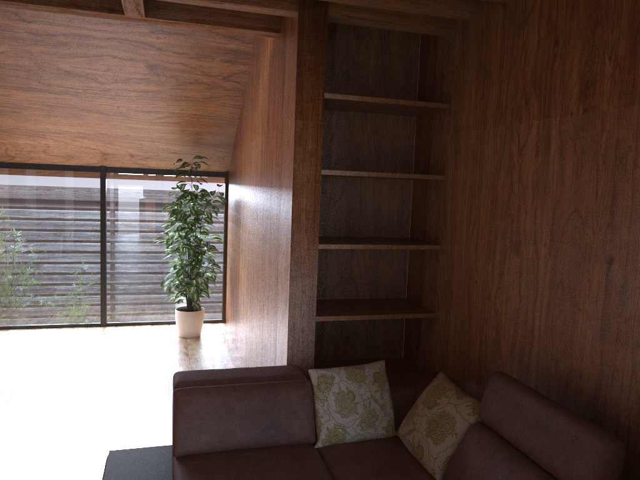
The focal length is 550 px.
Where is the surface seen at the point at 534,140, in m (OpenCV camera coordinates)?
(0.84, -0.42, 2.27)

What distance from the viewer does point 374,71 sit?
324cm

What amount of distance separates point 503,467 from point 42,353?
12.9ft

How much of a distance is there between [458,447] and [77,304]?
434 cm

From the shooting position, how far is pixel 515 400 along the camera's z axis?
6.59 ft

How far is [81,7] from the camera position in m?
2.80

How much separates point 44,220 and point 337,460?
4.10 meters

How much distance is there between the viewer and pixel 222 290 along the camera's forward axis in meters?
5.74

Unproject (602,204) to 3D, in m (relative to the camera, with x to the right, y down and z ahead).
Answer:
(0.94, -0.14, 1.91)

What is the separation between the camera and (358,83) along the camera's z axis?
323 cm

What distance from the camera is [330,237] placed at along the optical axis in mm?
3201

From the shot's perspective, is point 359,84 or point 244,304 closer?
point 359,84

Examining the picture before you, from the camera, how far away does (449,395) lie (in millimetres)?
2361

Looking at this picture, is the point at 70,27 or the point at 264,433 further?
the point at 70,27

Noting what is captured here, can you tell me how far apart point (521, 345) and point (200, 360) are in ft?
9.54

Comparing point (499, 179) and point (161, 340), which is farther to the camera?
point (161, 340)

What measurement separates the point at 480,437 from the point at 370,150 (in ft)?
5.83

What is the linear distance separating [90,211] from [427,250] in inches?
140

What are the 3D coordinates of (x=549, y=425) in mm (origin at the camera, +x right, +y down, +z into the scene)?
(727, 602, 1825)

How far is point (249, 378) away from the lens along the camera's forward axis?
2.57 metres

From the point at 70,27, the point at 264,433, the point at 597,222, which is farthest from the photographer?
the point at 70,27

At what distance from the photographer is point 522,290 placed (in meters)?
2.34

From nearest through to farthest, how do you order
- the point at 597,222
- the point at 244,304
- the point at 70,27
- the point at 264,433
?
1. the point at 597,222
2. the point at 264,433
3. the point at 70,27
4. the point at 244,304
